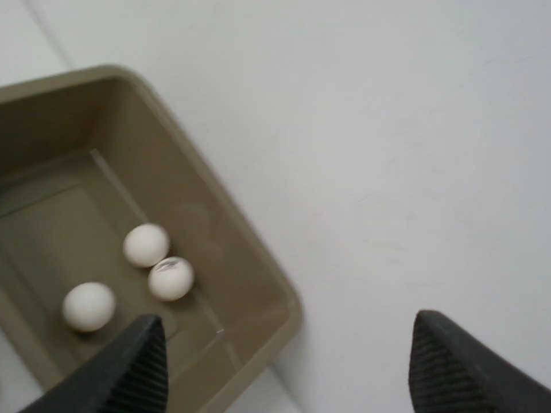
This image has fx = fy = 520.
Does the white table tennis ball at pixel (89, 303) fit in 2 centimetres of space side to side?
no
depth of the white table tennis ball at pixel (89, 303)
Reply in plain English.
Looks like 43.3 centimetres.
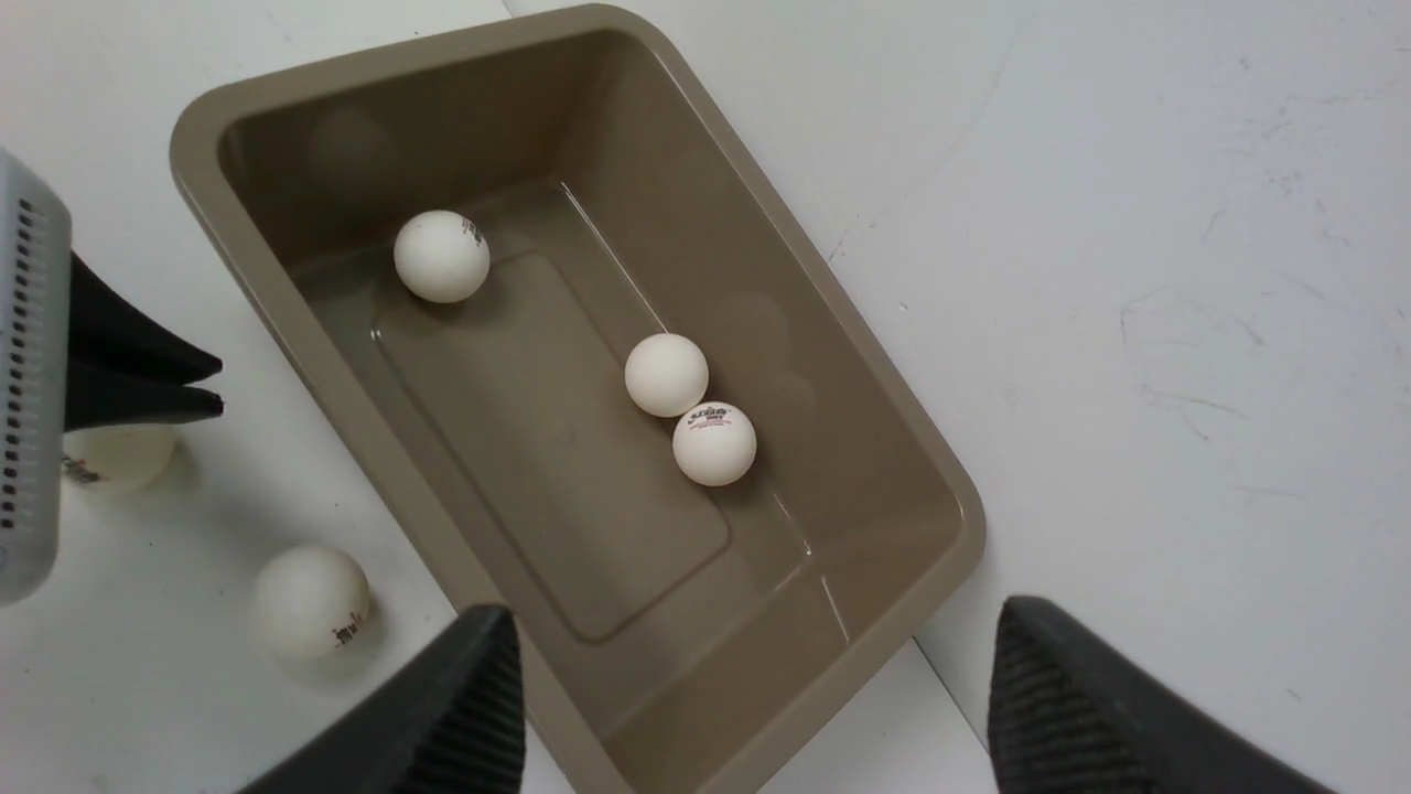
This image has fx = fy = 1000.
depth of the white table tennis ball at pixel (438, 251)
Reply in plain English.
Looks like 42.8 centimetres.
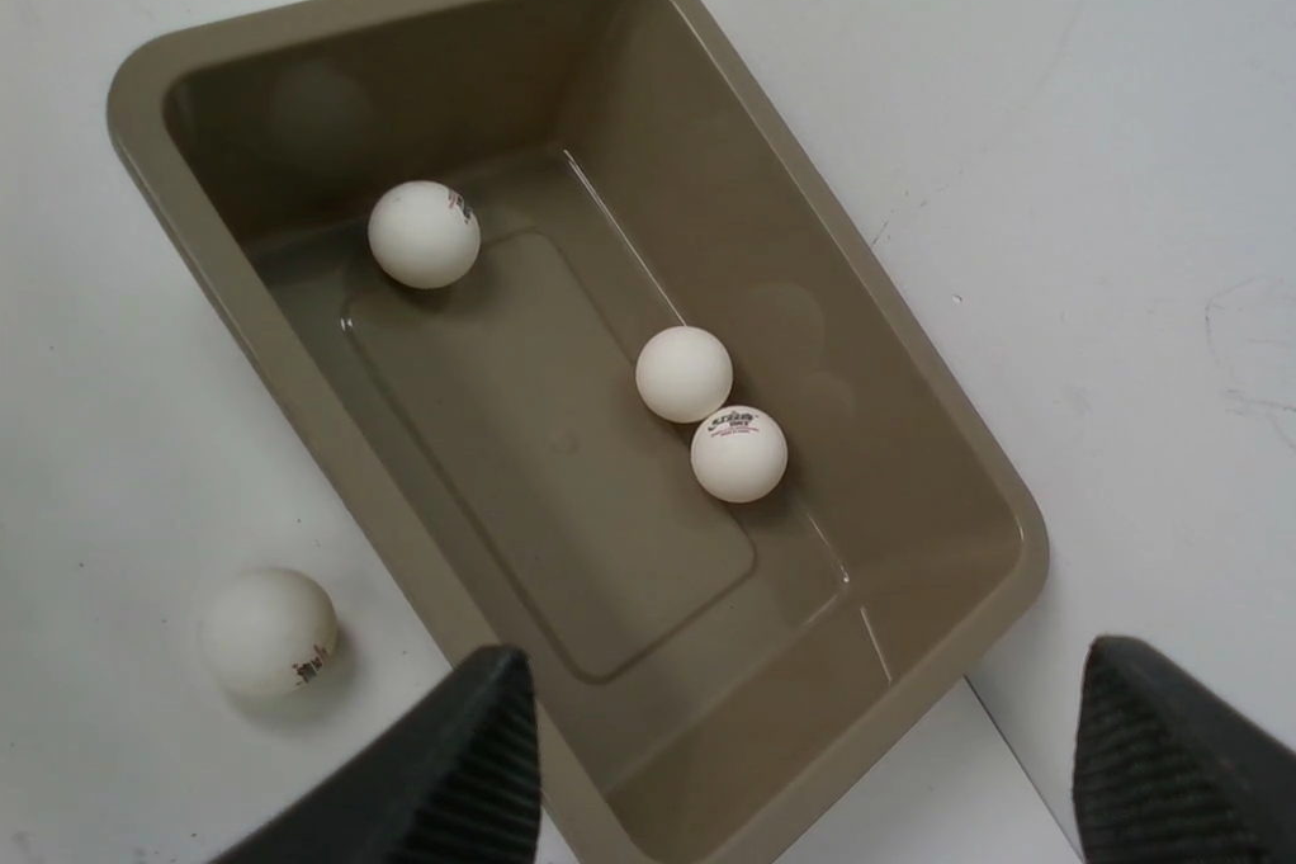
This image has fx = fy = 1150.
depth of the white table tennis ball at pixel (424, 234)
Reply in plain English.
Looks like 42.6 centimetres.
